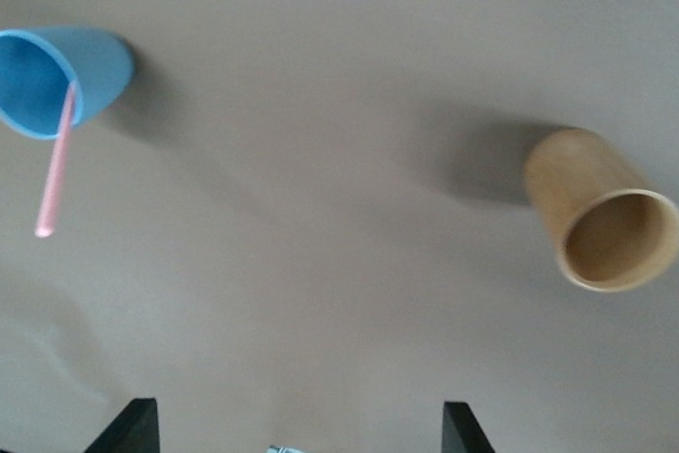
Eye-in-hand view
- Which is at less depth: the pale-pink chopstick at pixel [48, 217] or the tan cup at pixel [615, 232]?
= pale-pink chopstick
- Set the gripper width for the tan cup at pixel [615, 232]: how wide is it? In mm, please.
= 80
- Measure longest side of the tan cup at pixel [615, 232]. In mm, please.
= 142
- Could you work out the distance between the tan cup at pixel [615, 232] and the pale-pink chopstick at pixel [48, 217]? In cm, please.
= 42.8
